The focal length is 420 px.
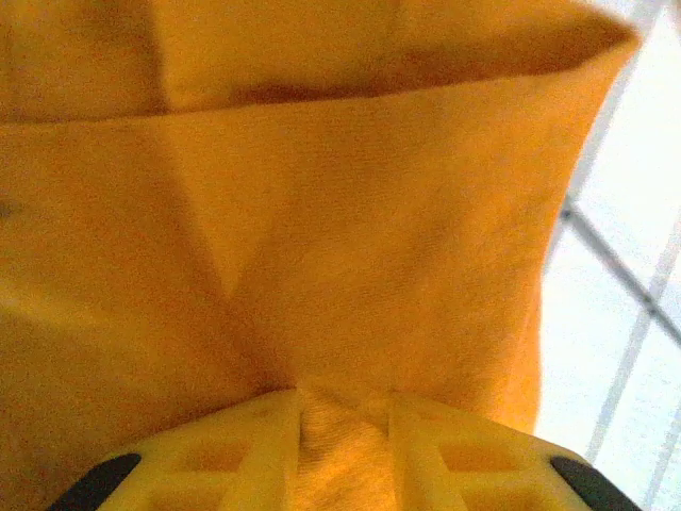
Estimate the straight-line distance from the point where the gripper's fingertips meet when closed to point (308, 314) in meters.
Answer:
0.023

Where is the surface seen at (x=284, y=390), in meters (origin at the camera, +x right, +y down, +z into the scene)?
(-0.011, 0.028, 0.089)

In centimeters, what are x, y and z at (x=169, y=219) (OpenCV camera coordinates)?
(-3.4, -0.8, 8.5)

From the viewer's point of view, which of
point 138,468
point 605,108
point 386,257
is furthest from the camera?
point 605,108

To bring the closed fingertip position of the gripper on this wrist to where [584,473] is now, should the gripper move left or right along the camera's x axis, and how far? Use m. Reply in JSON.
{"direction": "right", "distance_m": 0.034}

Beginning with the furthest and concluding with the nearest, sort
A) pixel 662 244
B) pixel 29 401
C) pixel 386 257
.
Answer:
pixel 662 244
pixel 386 257
pixel 29 401

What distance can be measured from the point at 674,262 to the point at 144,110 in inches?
9.68

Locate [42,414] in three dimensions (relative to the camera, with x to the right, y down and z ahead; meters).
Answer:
(-0.058, 0.031, 0.082)

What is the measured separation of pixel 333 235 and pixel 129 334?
1.92 inches

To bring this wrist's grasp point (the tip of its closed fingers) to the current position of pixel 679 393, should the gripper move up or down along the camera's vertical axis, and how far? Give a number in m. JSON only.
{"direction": "down", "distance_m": 0.046}

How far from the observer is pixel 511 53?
11.2 centimetres

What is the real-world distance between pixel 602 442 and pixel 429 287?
15.7 centimetres

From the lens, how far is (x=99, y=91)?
7.9cm

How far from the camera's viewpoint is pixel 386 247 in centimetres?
10.5

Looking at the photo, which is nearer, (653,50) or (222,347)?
(222,347)

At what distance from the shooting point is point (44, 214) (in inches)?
3.03

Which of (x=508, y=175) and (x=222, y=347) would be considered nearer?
(x=222, y=347)

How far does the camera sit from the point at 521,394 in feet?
0.470

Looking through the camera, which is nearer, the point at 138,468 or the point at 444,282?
the point at 138,468

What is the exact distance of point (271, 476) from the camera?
61mm

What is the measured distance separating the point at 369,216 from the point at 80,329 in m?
0.066

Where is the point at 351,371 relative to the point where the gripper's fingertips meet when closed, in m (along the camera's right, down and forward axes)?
(0.002, -0.006, 0.010)

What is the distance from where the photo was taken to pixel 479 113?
0.350ft

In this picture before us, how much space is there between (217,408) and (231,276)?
1.19 inches

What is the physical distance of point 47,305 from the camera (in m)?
0.080

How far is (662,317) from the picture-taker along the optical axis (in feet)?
0.704

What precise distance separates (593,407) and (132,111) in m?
0.211
